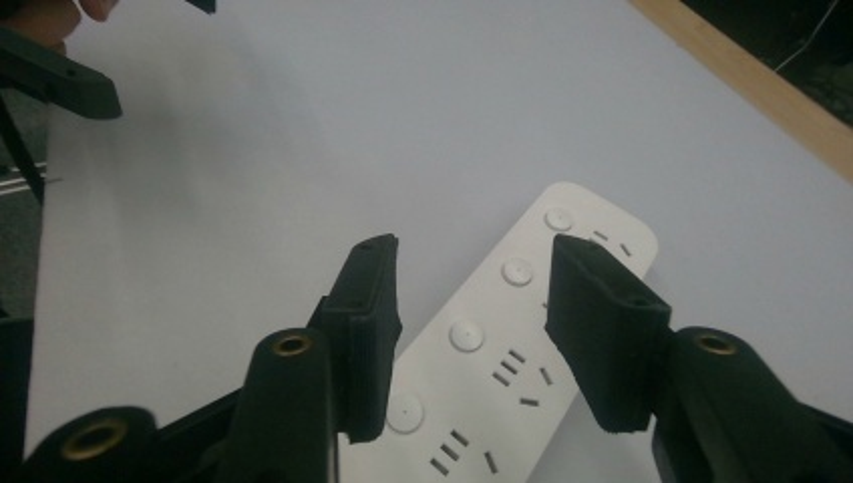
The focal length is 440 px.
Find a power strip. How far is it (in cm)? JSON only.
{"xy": [483, 387], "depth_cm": 18.0}
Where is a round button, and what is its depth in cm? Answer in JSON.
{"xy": [403, 417], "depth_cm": 16.8}
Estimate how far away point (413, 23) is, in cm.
38.6
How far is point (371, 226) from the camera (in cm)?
25.9
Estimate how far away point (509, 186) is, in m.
0.287
